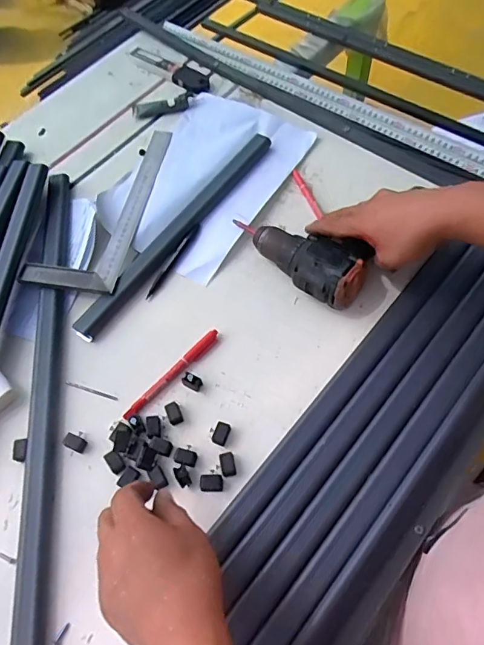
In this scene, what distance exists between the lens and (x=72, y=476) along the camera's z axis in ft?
1.631

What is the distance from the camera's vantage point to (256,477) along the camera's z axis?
48.9cm

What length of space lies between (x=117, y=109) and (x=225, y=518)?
635 mm

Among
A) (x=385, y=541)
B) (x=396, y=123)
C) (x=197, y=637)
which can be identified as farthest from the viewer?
(x=396, y=123)

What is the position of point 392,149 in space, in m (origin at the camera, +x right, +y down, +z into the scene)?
(0.209, -0.240, 0.668)

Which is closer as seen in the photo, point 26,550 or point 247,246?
point 26,550

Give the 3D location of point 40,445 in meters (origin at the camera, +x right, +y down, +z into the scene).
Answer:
(-0.212, 0.129, 0.507)

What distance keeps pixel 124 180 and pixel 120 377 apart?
294mm

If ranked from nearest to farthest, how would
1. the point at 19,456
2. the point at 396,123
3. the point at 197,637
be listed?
the point at 197,637 < the point at 19,456 < the point at 396,123

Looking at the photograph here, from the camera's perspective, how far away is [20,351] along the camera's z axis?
0.556 m

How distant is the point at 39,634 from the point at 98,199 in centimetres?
48.8

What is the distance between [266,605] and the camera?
0.429 meters

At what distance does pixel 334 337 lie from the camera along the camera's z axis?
0.561m

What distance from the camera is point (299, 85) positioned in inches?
31.46

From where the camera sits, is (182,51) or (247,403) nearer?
(247,403)

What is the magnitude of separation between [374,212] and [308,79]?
421 mm

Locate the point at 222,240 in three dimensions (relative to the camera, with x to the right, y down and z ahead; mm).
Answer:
(-25, -106, 623)

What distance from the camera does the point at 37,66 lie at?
6.808 feet

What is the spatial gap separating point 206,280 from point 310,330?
146 mm

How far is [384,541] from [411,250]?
28.4 centimetres

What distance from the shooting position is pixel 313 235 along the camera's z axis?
0.569 metres

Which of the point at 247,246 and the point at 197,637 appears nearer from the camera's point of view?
the point at 197,637

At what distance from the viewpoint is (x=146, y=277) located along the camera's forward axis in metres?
0.599
